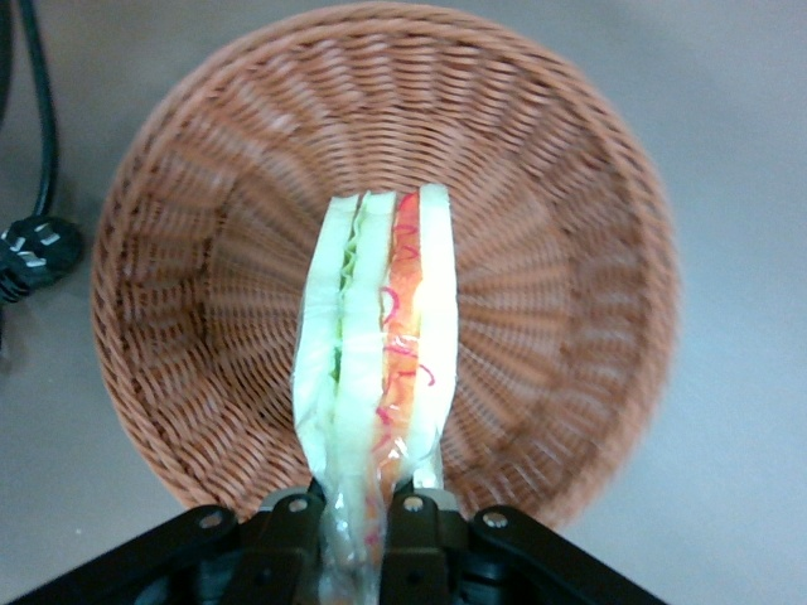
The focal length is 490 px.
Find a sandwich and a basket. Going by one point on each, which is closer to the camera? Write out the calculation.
Sandwich: pixel (378, 340), depth: about 13.4 cm
Basket: pixel (542, 189), depth: about 27.4 cm
Comparison: 13.4 < 27.4
Answer: sandwich
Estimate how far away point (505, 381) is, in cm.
28.6
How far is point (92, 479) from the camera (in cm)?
31.1
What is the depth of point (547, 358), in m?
0.284
